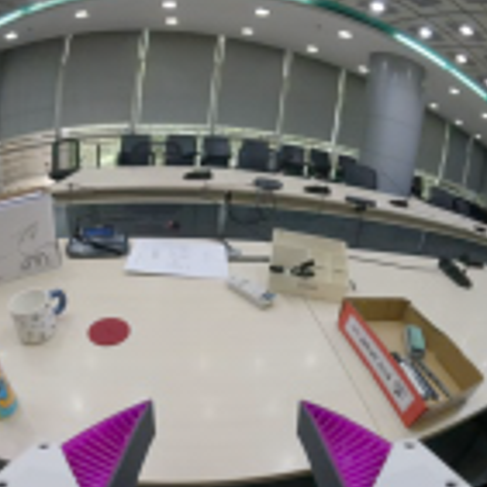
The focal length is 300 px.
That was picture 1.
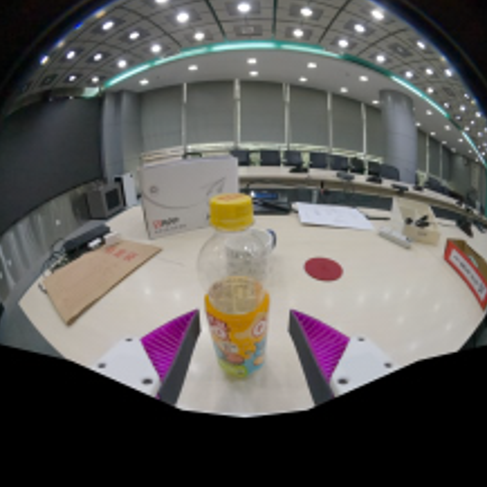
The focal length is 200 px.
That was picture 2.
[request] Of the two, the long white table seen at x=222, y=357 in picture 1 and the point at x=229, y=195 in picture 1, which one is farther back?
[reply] The point at x=229, y=195 in picture 1
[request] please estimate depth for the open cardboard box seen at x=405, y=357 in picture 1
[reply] 58.6 centimetres
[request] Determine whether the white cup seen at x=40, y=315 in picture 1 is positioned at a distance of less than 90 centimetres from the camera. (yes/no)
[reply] Yes
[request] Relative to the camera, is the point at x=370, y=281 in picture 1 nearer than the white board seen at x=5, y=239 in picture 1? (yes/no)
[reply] No
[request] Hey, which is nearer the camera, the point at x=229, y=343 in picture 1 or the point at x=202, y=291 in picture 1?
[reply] The point at x=229, y=343 in picture 1
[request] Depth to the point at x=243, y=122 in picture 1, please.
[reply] 542.5 centimetres
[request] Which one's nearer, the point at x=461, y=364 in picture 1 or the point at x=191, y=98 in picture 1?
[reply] The point at x=461, y=364 in picture 1
